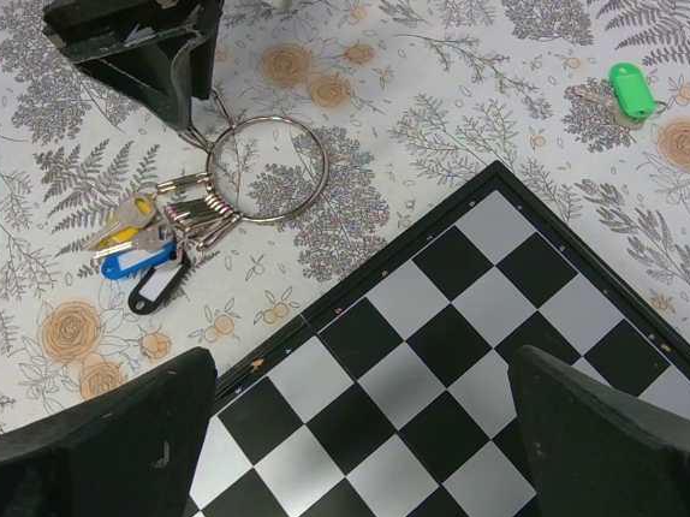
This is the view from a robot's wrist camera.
Question: Suppose a hand presses on the camera-view left side of the green-headed key @ (637,102) and shoves it sideways; will the green-headed key @ (637,102) go toward the gripper or away from the gripper?
A: away from the gripper
B: toward the gripper
Answer: A

Question: From the camera's perspective, should a hand pushing the green-headed key @ (637,102) sideways toward the gripper start on its right or left side?
A: right
B: left
Answer: A

